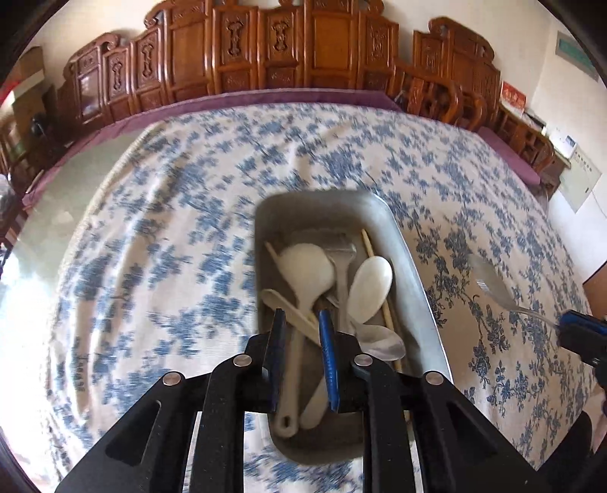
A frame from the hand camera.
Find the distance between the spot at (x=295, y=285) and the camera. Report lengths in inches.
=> 7.5 in
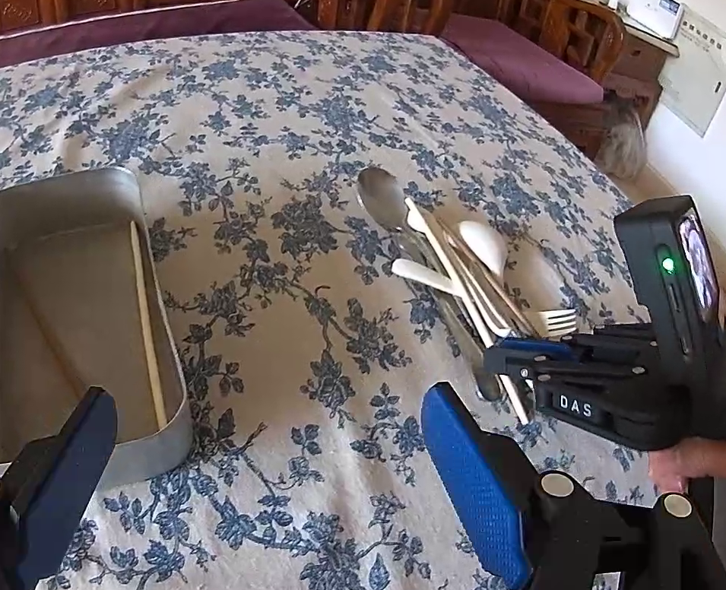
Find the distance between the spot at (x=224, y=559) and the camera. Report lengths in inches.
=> 7.9 in
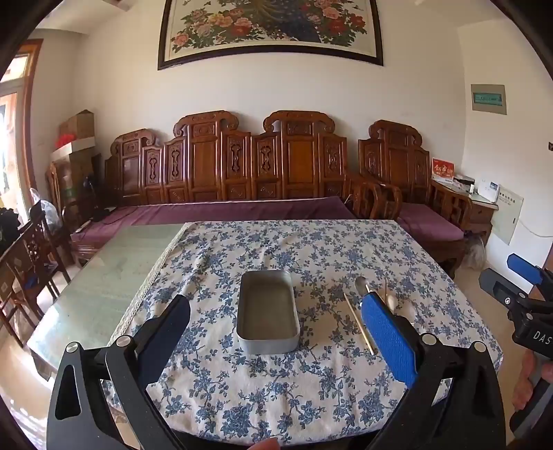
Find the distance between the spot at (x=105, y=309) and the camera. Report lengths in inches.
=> 17.0 in
